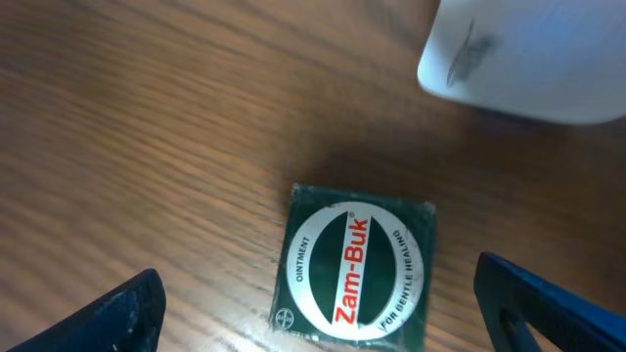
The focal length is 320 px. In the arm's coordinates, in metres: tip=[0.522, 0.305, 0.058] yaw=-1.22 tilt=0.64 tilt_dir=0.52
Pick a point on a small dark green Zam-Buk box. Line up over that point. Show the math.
Small dark green Zam-Buk box: pixel (350, 293)
Where the gripper would land: (321, 276)
Offset right in the image ~ 0.012 m
Offset up in the image ~ -0.007 m
Image right, in the arm's axes = (cos(yaw), sin(yaw)) = (cos(-1.22), sin(-1.22)) = (0.344, -0.939)
Image up, in the arm's axes = (-sin(yaw), cos(yaw)) = (0.939, 0.344)
Move = offset right * image right + offset up * image up = 0.012 * (0.344, -0.939) + (-0.007) * (0.939, 0.344) = (-0.002, -0.014) m
Target = tip + move = (0.522, 0.305) + (-0.002, -0.014) = (0.520, 0.291) m
Length of the move = sqrt((-0.002)**2 + (-0.014)**2) = 0.014 m
Already lined up (within 0.02 m)? 0.014 < 0.02, so yes
